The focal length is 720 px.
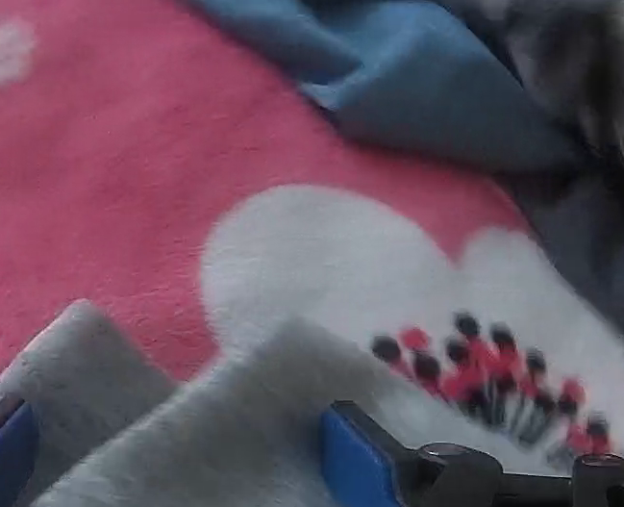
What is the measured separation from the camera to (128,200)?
23.3 cm

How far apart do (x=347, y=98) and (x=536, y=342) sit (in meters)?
0.12

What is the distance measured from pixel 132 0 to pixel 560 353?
23.3 cm

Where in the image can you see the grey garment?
[221,478]

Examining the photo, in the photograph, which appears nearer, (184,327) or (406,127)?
(184,327)

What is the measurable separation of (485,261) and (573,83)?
0.09 metres

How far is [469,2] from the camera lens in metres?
0.32

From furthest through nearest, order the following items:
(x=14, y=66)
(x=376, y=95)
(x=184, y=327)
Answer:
(x=376, y=95) → (x=14, y=66) → (x=184, y=327)

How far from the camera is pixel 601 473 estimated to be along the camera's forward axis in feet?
0.32

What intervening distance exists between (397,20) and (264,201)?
13.1 cm

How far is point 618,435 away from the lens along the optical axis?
0.782ft

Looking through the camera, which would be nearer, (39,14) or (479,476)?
(479,476)

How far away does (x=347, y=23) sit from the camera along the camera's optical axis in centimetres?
33.5

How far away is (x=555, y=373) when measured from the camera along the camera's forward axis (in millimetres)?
249

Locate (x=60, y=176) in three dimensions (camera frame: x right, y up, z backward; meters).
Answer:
(-0.083, 0.026, -0.229)

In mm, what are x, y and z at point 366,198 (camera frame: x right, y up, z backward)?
(21, 21, -275)

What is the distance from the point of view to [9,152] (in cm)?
22.8

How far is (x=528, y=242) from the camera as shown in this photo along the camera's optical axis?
295 mm
